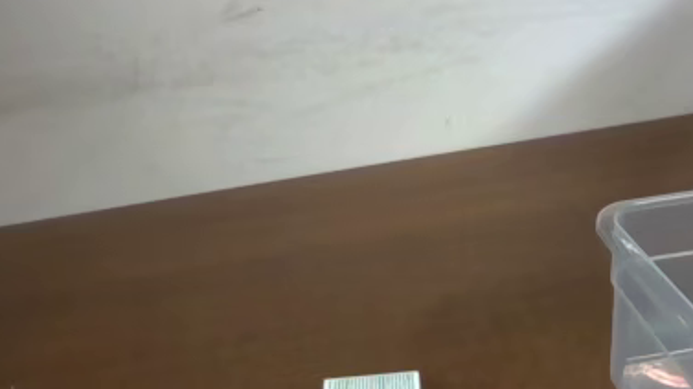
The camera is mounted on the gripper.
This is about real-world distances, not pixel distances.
Judging from the image, how far is pixel x=624, y=224 from pixel x=456, y=206? Answer in a sentence. I'd say 241 mm.
Estimate depth: pixel x=377, y=173. Tell me briefly. Roughly 618 mm.
Distance from camera: which is greater, pixel x=624, y=224 or pixel x=193, y=362? Answer in a sentence. Pixel x=193, y=362 is further.
how far is pixel x=193, y=362 from pixel x=396, y=32 in real life
Tell me briefly. Best guess: 364 mm.
Tell me how much more distant pixel x=456, y=206 is than pixel x=649, y=344. Tell me briefly. 271 mm behind.
How far away does pixel x=445, y=83 sit from the point where this was shot? Tell me briefly. About 609 mm.
What's the z-distance of pixel x=396, y=32 from the camera? Tell me briefly. 584 mm, roughly.
